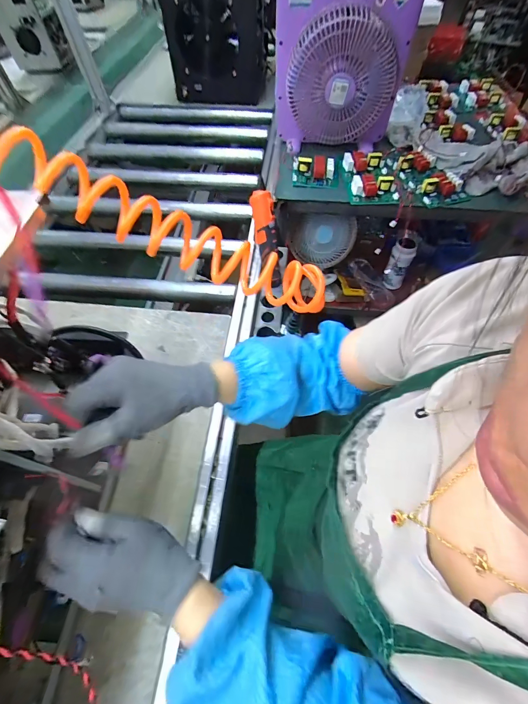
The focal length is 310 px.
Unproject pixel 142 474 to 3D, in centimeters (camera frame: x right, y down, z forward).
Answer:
(-18.5, 18.6, 47.4)

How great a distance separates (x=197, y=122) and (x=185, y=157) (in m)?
0.239

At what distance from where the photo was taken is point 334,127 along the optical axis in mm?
805

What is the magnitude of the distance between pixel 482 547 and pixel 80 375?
57.5 cm

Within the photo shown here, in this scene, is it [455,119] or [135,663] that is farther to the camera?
[455,119]

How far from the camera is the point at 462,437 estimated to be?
209mm

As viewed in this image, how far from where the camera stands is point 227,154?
0.986 m

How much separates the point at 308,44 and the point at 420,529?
0.936 metres

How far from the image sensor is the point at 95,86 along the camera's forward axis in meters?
1.017

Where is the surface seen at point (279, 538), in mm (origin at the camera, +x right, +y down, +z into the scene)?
(25, 301, 504)

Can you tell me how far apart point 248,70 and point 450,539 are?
130.3 cm

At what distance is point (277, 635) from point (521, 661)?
0.668 feet

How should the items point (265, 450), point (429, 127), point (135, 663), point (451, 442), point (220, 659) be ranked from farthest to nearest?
point (429, 127) > point (265, 450) > point (135, 663) > point (220, 659) > point (451, 442)

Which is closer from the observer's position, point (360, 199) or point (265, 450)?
point (265, 450)

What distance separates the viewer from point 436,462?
0.723 feet

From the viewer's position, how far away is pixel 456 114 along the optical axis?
3.205ft

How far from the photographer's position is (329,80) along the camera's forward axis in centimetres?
73.7

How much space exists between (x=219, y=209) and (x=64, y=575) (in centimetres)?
81.5

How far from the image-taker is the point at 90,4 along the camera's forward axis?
1635 millimetres

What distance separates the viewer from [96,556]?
27.1cm

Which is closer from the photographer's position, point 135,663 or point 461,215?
point 135,663

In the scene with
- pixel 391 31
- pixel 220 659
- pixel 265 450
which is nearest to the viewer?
pixel 220 659

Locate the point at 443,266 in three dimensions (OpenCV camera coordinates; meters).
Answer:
(0.711, -0.340, 1.236)
